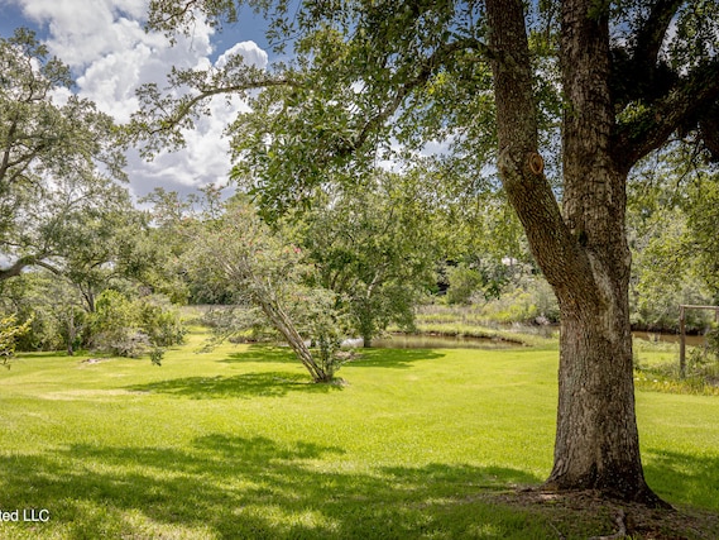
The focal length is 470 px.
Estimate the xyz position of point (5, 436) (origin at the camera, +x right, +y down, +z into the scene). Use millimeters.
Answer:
(-5776, 2724, 7500)

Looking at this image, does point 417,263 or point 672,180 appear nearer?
point 672,180

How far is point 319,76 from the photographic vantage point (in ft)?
15.0

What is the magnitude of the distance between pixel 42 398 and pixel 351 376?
10.3 m

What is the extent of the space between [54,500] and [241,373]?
14947 mm

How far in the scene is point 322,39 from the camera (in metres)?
5.69

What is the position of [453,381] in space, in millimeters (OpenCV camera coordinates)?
(3695, 4405, 18792)

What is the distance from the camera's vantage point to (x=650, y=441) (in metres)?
9.62

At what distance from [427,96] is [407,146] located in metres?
2.25

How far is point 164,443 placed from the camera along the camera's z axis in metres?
8.45

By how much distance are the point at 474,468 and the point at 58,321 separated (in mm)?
27097

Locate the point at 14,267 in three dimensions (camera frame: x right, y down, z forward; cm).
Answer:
(-1779, -13, 2371)

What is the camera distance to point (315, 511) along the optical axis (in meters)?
4.93

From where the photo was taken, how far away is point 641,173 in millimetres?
10049

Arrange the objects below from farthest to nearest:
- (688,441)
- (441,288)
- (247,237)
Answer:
(441,288) → (247,237) → (688,441)

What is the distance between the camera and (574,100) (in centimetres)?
517

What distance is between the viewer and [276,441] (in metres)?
9.28

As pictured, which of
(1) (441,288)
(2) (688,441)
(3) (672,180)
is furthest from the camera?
(1) (441,288)

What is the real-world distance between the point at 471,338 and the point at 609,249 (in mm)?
34433

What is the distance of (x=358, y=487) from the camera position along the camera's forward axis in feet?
20.6

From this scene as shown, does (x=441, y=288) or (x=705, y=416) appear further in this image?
(x=441, y=288)

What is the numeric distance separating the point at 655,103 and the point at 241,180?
17.2 feet

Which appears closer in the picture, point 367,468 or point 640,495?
point 640,495
